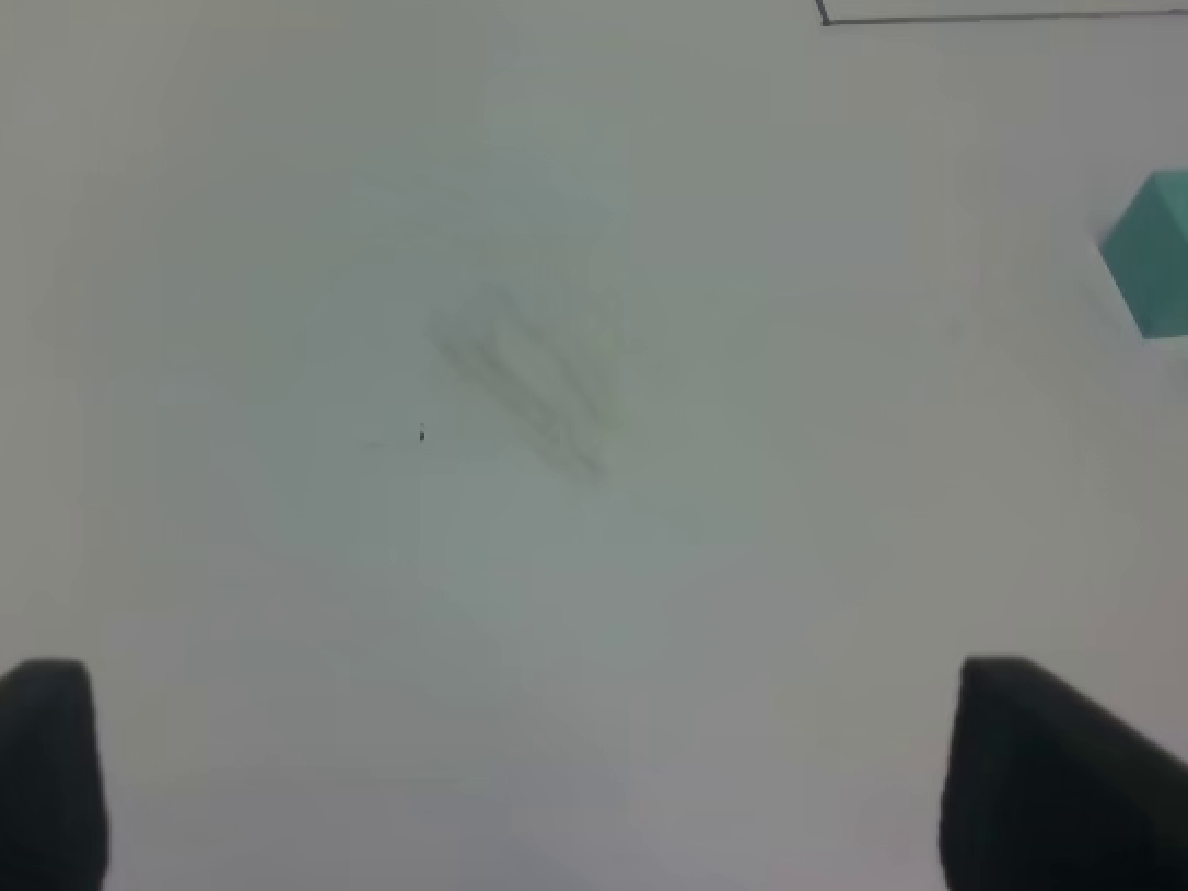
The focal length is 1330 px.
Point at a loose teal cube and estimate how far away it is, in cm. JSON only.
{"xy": [1156, 252], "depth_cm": 43.6}
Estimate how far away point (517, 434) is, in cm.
40.7
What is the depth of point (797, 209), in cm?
46.5
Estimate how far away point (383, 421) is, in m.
0.407
